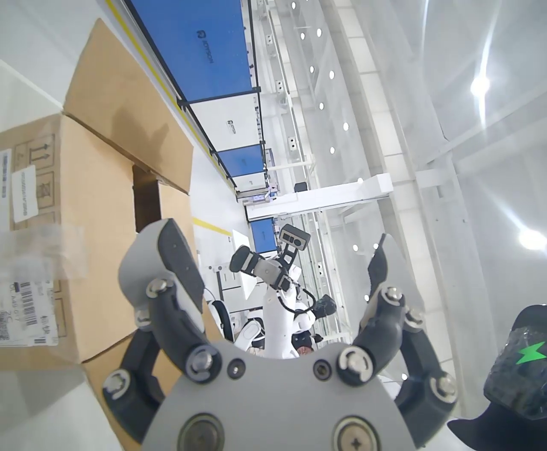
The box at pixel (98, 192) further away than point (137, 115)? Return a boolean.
false
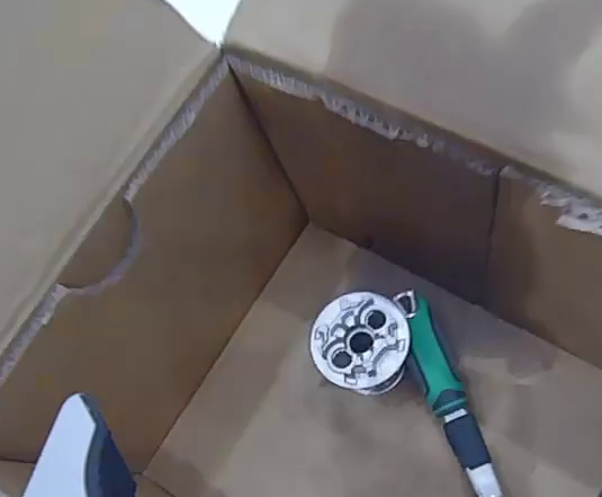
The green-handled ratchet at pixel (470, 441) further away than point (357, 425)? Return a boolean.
false
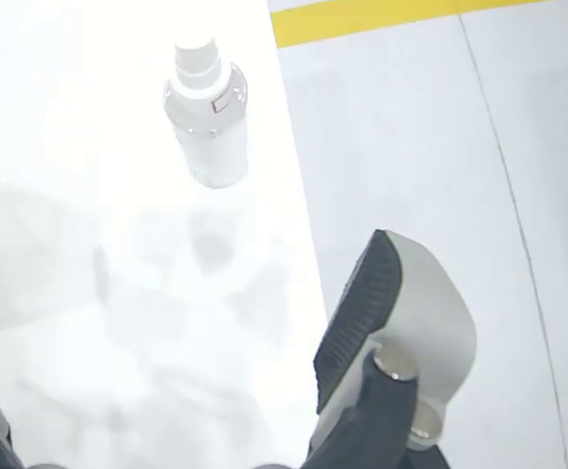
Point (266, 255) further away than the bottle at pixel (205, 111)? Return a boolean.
true
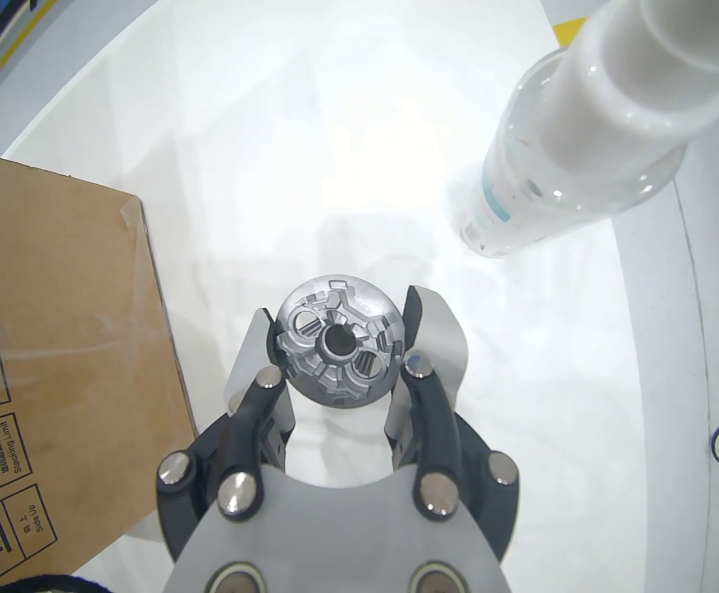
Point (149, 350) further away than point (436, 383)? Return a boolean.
true
